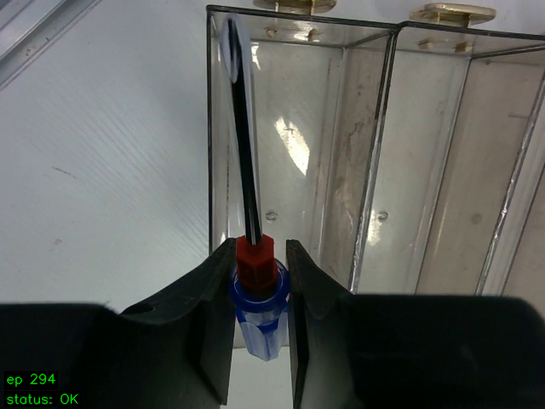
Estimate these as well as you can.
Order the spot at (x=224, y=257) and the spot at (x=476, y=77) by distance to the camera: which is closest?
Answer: The spot at (x=224, y=257).
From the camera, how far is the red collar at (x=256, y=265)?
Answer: 111 millimetres.
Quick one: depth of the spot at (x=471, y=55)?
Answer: 203 millimetres.
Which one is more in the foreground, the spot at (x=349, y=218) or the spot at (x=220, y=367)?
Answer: The spot at (x=220, y=367).
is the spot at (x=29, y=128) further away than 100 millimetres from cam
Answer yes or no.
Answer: Yes.
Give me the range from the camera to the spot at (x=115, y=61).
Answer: 184 millimetres.
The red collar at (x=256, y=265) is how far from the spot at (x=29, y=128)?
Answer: 170 millimetres.
